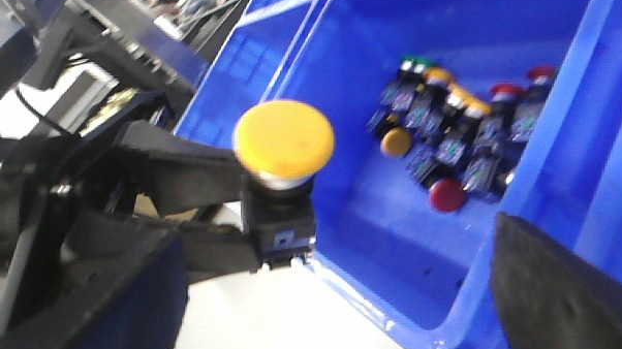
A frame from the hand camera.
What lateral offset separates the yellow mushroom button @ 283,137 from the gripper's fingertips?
left by 19 mm
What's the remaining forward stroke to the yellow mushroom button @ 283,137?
80 mm
